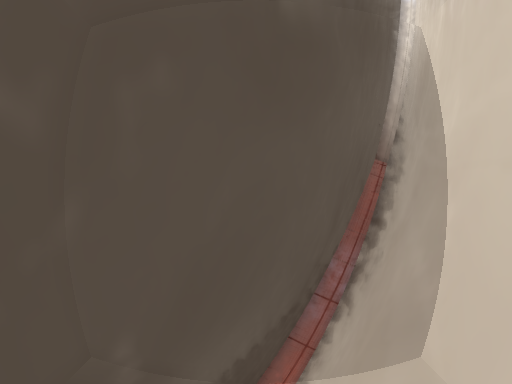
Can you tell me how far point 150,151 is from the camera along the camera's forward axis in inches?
4.23

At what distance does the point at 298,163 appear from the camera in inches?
11.41

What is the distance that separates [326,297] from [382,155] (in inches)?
73.86

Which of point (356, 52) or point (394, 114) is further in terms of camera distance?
point (394, 114)

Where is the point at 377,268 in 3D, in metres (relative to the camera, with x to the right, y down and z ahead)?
(0.206, 0.130, 0.365)

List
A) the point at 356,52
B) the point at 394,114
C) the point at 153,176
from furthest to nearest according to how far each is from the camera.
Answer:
the point at 394,114 → the point at 356,52 → the point at 153,176

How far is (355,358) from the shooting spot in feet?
0.636

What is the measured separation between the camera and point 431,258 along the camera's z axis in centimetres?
12.7

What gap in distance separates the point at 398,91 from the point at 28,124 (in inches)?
104.02

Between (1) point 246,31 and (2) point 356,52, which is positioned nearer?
(1) point 246,31

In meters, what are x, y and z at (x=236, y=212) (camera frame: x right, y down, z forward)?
(-0.016, 0.017, 0.199)

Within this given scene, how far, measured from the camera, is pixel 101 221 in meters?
0.094

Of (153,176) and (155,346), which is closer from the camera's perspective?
(153,176)

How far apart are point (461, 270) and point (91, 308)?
0.182m

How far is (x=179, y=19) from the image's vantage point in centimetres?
9.0

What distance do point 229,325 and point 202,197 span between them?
0.208m

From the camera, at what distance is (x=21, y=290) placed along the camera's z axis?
61 mm

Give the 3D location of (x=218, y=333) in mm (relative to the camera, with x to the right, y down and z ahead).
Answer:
(-45, 169, 256)

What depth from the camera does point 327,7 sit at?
21.8 cm

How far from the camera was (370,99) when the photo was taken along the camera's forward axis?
0.739 m

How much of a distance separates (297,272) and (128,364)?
45.3 centimetres

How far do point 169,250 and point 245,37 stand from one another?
0.465 ft

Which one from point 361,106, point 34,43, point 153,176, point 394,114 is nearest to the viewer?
point 34,43
